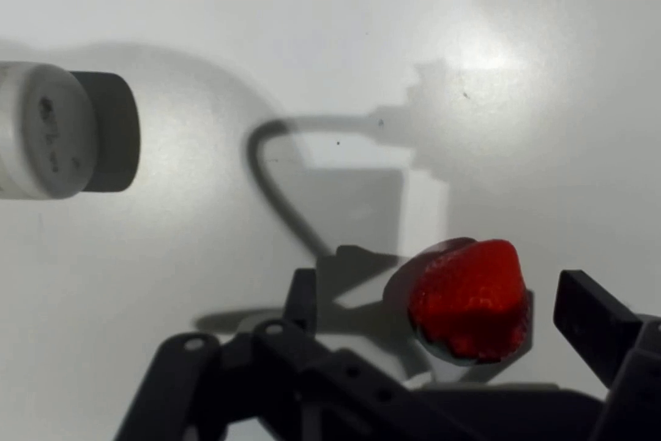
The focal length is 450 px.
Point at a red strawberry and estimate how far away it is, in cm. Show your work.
Position in the image: (474, 290)
Edge pixels: (407, 313), (526, 296)
Apparent size = sqrt((526 - 407)**2 + (313 - 296)**2) = 120 px
Actual size ~ 4.4 cm
Depth = focal length * actual size / apparent size = 450 * 4.4 / 120 = 16.5 cm
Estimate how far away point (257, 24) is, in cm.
17.4
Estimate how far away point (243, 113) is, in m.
0.180
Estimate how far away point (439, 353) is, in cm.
16.5
